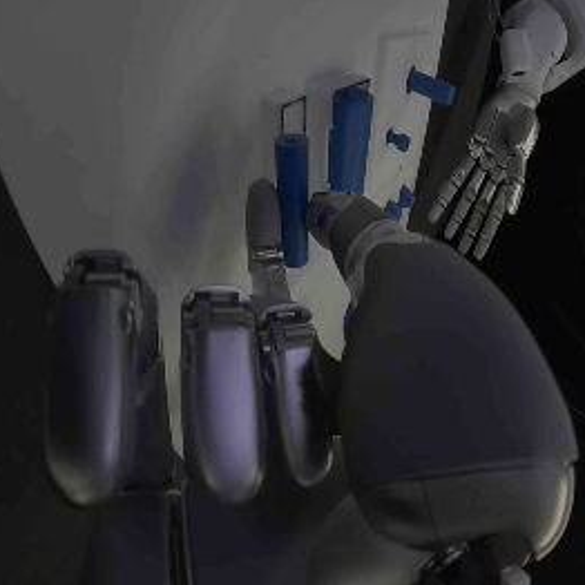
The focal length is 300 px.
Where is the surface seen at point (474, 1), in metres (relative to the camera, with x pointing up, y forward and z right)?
(0.346, 0.303, 0.260)

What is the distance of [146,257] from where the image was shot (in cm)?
12.7

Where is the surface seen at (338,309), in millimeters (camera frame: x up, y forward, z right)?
(-15, 329, 50)

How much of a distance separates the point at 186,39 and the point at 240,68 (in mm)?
30

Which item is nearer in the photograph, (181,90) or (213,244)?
(181,90)

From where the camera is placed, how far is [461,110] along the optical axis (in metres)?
0.458

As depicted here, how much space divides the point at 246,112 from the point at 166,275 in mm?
74

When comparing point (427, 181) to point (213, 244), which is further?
point (427, 181)

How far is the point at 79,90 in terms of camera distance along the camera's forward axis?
7.8 cm

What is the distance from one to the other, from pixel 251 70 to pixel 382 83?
12.8 cm

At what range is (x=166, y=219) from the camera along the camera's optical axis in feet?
0.419

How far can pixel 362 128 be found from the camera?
0.163 m

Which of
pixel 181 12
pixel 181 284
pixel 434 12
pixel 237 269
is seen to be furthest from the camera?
pixel 434 12

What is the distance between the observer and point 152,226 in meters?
0.124

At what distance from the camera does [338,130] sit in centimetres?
16.3

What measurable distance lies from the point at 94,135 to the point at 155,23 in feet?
0.127

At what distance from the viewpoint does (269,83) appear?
0.137 metres

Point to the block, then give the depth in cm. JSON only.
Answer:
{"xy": [349, 130], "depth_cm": 16.1}
